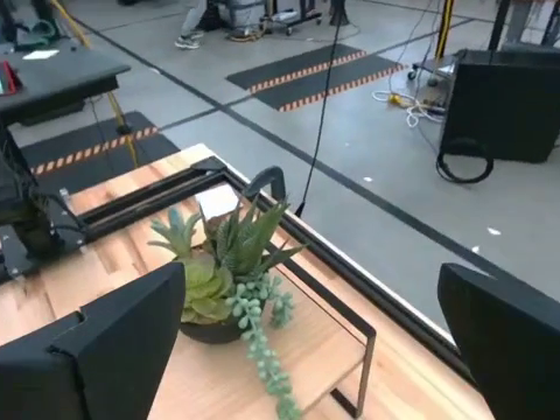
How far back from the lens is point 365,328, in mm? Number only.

333

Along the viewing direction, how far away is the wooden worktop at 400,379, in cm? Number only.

47.5

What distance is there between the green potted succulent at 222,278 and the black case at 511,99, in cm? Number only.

225.2

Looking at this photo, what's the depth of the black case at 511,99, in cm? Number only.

204.3

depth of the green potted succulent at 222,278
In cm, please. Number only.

32.6

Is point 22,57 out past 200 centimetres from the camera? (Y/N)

N

